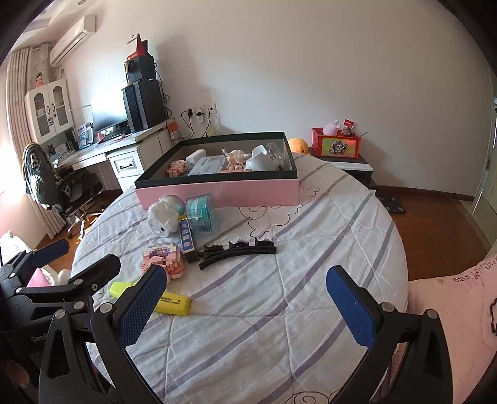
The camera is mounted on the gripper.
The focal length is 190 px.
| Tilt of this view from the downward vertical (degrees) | 56 |
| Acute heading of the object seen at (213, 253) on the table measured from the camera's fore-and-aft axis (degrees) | 82 |
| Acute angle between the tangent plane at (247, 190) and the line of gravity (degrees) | 1 |
